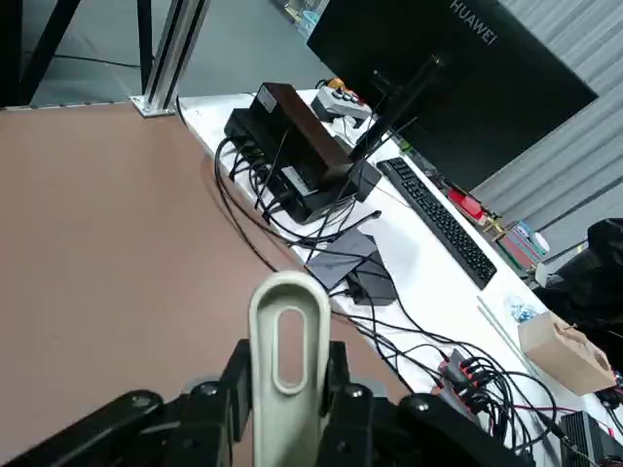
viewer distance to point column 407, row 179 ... 1093mm
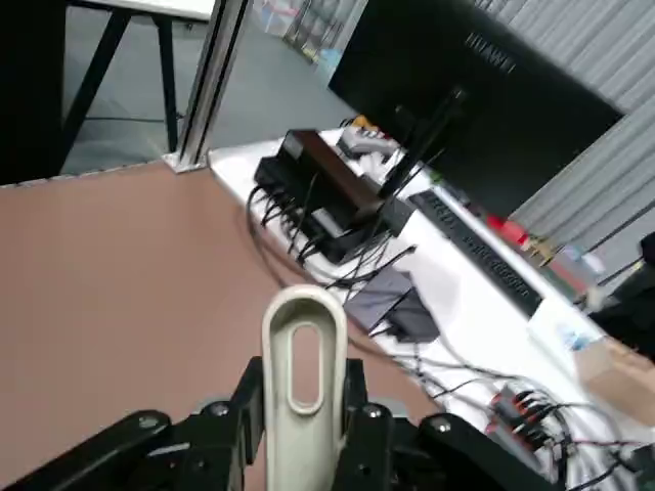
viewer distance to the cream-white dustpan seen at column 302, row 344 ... 609mm
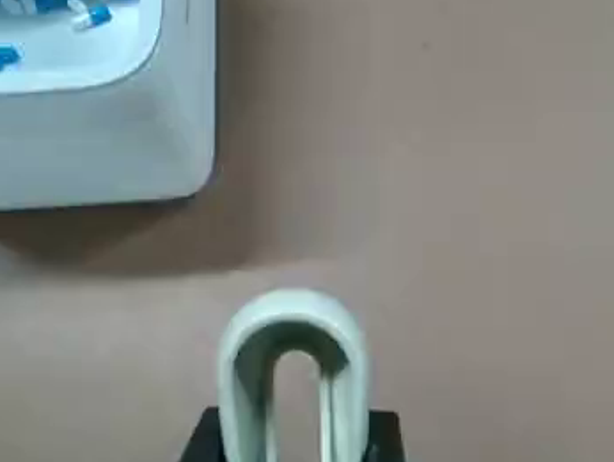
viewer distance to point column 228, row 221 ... 328mm
